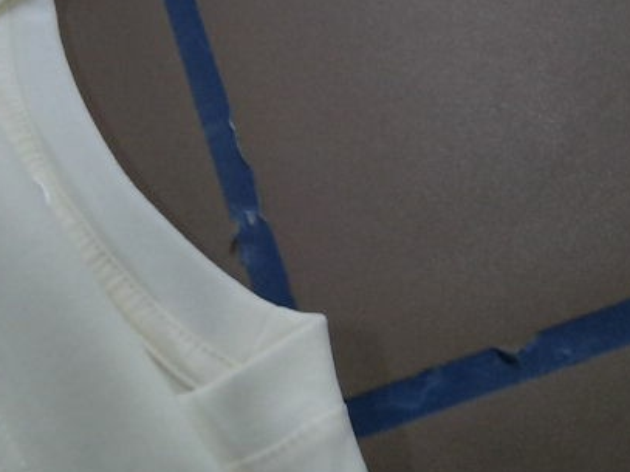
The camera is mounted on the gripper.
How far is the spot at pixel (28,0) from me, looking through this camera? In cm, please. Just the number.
24.9

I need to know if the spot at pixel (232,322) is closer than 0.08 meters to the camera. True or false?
False.

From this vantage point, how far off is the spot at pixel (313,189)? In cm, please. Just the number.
19.9

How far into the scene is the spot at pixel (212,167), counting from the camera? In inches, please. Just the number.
8.2

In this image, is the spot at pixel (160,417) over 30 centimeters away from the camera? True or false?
False.

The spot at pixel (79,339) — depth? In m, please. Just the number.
0.187

